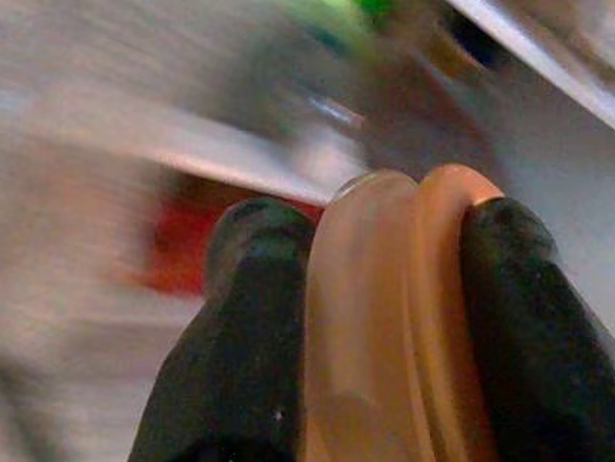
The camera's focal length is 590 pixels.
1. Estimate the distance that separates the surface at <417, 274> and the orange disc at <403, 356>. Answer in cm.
1.1cm.
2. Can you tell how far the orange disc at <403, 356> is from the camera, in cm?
7.1cm.
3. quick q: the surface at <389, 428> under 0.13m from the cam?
Yes.
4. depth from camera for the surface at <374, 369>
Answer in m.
0.072m.
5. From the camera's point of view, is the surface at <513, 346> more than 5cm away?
Yes.
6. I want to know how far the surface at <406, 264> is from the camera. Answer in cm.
7.9cm.
